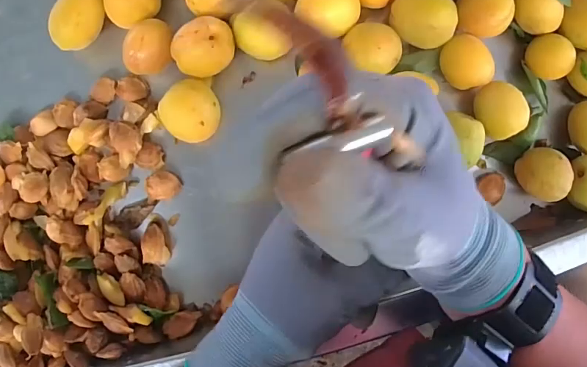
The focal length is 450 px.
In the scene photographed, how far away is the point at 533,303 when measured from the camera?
0.659 ft

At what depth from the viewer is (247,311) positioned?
0.786ft

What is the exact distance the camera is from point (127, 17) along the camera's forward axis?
0.296m

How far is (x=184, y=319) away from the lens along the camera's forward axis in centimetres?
31.8

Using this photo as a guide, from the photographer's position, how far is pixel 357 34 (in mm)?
300

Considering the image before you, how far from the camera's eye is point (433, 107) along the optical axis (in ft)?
0.520

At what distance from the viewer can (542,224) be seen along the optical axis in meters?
0.324

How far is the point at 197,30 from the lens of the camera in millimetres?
279
